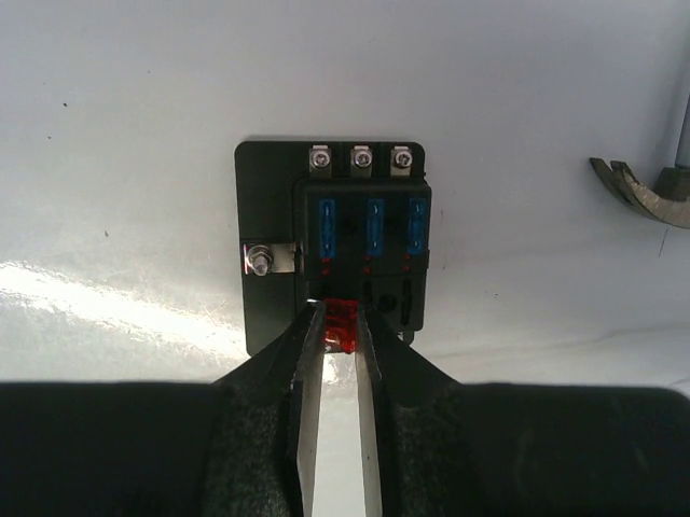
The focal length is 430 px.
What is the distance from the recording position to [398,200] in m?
0.145

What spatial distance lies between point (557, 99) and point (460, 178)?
0.050 metres

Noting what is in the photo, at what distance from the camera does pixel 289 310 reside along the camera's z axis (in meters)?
0.168

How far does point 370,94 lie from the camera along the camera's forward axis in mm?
155

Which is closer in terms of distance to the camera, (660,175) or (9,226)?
(9,226)

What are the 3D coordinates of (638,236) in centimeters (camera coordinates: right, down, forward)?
(13.3, -1.1, 19.2)

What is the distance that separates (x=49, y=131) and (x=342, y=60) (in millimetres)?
103

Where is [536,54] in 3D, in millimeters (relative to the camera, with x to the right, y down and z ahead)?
(72, -80, 161)

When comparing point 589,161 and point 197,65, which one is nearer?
point 197,65

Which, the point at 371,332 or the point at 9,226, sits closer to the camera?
the point at 371,332

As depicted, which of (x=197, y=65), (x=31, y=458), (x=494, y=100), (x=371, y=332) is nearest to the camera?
(x=31, y=458)

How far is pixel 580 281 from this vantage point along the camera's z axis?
0.194 meters

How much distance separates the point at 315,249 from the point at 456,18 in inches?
3.89

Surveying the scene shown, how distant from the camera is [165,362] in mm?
171

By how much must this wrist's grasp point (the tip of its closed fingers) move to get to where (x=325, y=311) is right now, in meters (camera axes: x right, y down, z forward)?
(-0.002, -0.002, -0.012)

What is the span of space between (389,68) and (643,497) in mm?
152

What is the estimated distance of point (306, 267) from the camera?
5.79 inches

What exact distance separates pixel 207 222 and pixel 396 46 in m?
0.094

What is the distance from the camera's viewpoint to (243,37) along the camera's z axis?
0.470 feet

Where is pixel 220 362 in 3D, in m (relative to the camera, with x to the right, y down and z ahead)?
(-0.053, 0.042, 0.175)

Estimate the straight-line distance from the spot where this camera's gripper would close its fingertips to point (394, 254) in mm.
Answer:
30

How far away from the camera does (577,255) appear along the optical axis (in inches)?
7.48

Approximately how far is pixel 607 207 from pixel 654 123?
39mm

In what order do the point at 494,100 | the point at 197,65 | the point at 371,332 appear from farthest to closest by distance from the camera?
1. the point at 494,100
2. the point at 197,65
3. the point at 371,332

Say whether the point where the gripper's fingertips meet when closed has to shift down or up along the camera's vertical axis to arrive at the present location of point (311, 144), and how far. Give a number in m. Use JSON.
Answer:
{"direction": "up", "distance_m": 0.060}

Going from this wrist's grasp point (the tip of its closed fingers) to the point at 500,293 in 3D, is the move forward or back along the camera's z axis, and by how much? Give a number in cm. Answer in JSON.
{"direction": "forward", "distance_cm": 4.0}

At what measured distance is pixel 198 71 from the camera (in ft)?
0.472
